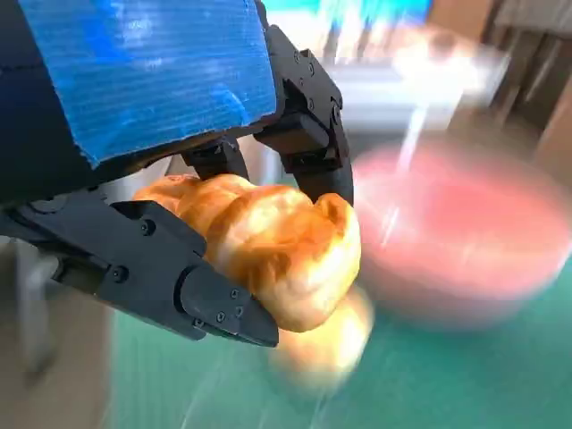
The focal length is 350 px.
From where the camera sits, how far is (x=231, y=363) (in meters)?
0.287

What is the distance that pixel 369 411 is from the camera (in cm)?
26.0

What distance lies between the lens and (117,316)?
319 mm

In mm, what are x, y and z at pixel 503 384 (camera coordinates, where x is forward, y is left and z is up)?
(281, -177, -136)

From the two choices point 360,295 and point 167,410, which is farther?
point 360,295

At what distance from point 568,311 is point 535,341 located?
0.221ft

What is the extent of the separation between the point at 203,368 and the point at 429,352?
0.193 metres

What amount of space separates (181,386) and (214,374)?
26mm

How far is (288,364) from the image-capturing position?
0.935 ft

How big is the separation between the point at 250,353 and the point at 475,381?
18.5cm

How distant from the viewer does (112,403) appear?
0.255 m

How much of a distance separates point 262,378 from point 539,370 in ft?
0.765

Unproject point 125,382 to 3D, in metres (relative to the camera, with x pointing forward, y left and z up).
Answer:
(0.269, 0.123, -0.128)

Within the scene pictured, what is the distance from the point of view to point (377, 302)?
349mm

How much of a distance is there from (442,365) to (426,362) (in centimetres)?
1.3

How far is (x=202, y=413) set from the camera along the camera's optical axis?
0.253 m

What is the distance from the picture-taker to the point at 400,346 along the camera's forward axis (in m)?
0.308

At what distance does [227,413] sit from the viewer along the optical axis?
0.254 m

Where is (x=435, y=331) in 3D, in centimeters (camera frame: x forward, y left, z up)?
(32.3, -14.0, -10.6)
